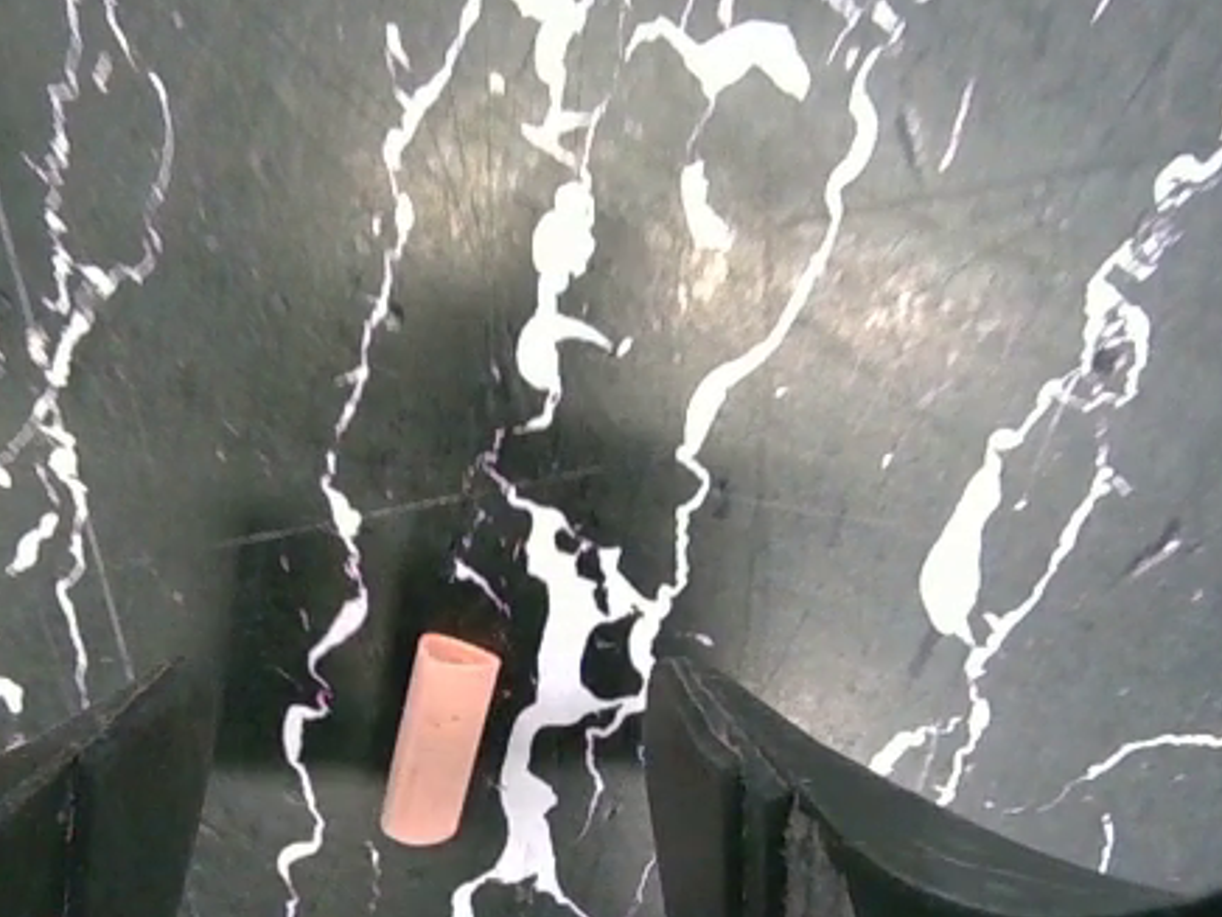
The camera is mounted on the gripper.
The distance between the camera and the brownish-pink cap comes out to seventeen centimetres.
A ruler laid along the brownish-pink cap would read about three centimetres.
